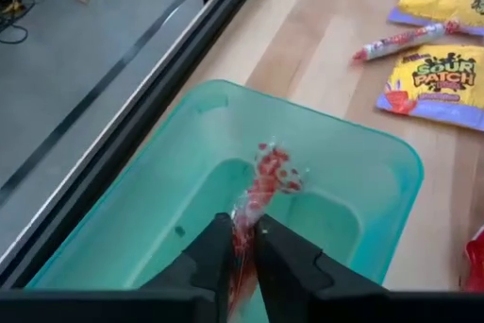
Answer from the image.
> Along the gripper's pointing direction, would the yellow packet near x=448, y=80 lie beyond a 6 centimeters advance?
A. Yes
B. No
A.
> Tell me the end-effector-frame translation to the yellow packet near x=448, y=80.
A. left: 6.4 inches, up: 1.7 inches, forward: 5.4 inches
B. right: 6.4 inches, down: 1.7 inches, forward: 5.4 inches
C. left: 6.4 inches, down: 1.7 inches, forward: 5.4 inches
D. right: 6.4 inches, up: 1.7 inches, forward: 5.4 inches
D.
